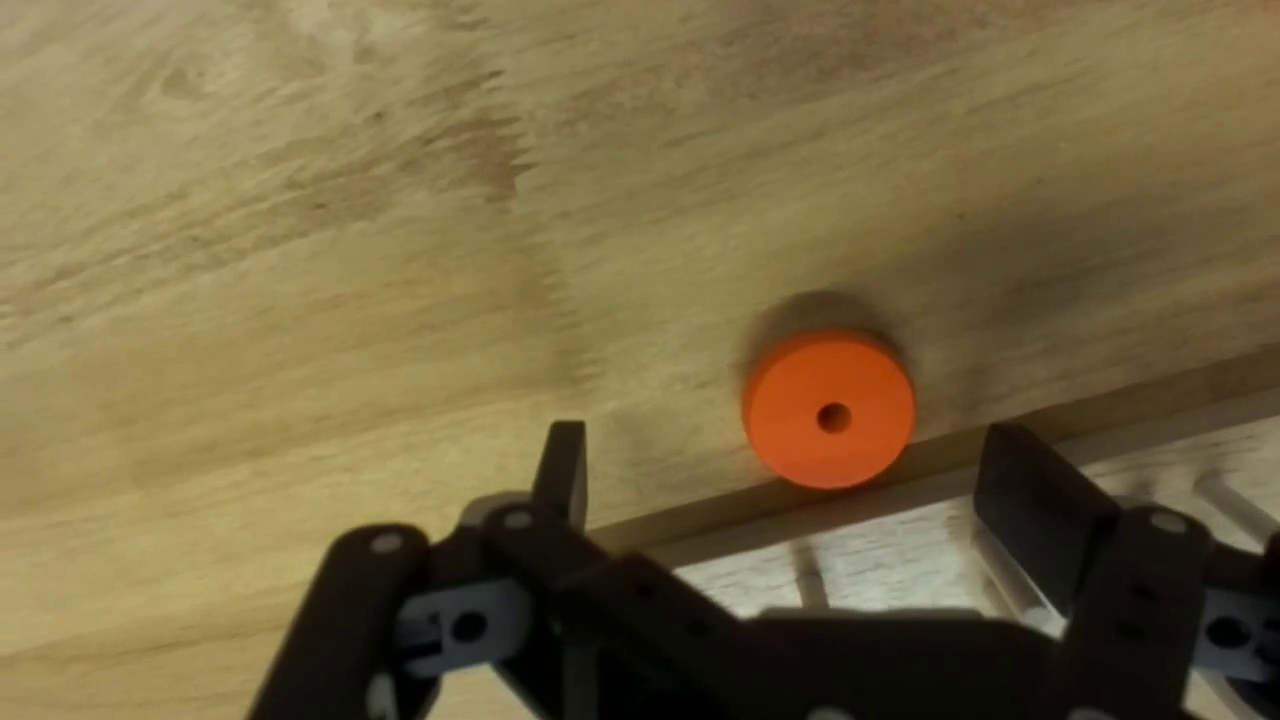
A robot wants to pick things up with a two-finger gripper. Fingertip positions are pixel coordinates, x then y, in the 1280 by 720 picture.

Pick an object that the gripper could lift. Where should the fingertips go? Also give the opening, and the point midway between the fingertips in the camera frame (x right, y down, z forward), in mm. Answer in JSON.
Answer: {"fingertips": [[703, 450], [948, 349]], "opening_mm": 59, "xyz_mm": [41, 9, 167]}

